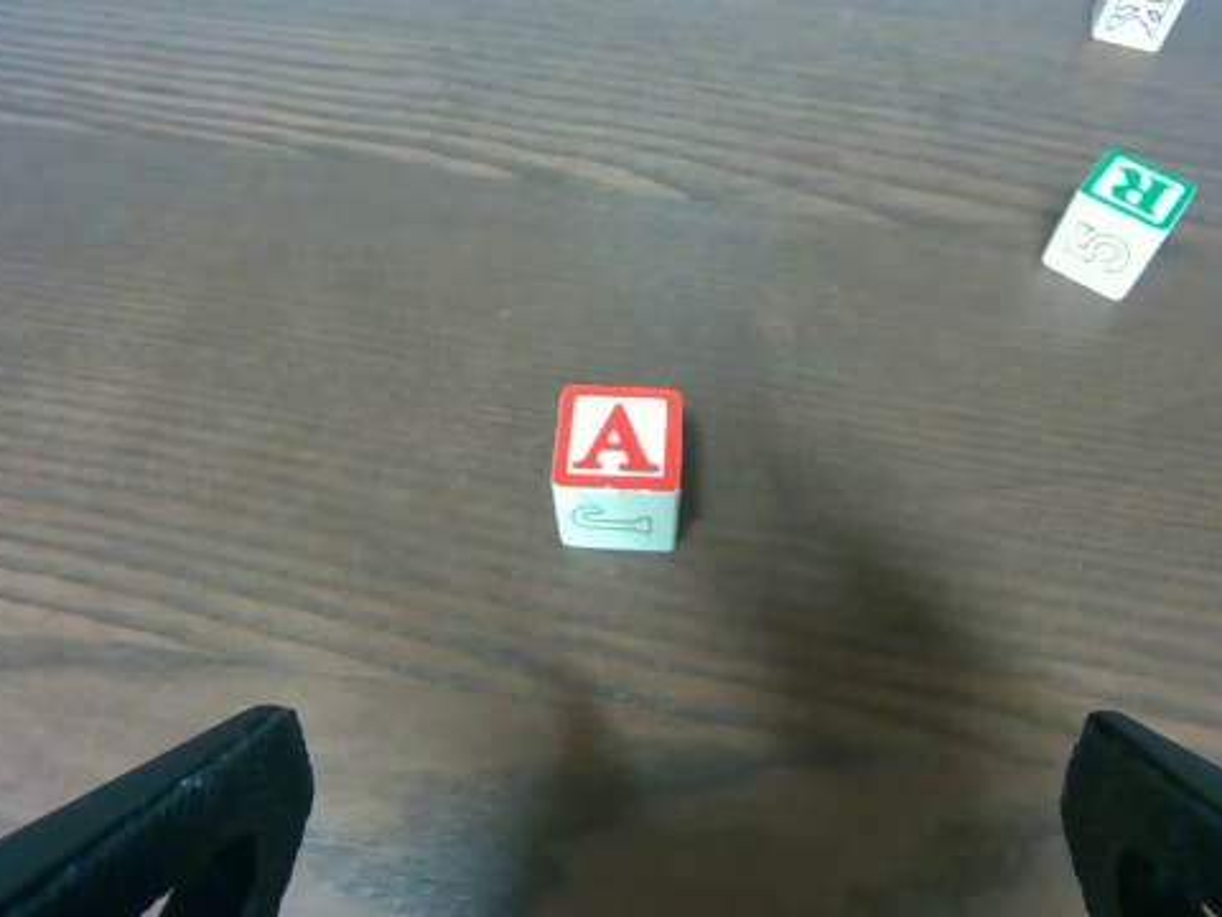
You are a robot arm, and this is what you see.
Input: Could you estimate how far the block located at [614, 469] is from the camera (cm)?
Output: 19.3 cm
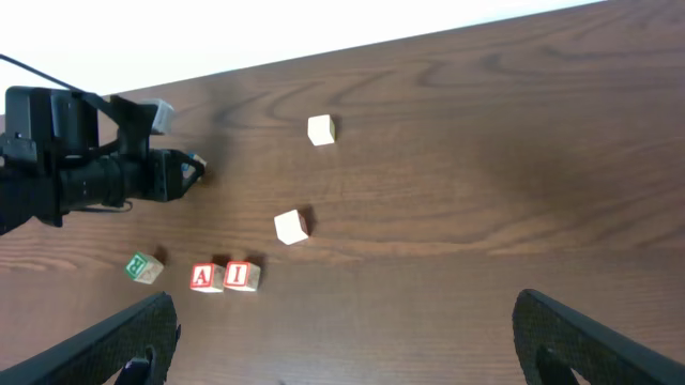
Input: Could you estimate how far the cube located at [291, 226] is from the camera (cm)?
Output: 42.7 cm
